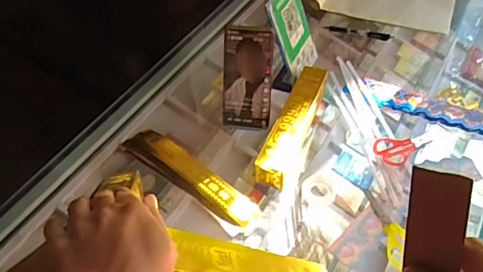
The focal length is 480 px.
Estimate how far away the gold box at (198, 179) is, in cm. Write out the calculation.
Opposite edges: (135, 135), (255, 220)
True span ≈ 21.4 cm
Span in pixels = √((255 − 135)² + (220 − 135)²) = 147 px
Depth = focal length × true span ÷ span in pixels = 480 × 21.4 ÷ 147 = 69.9 cm
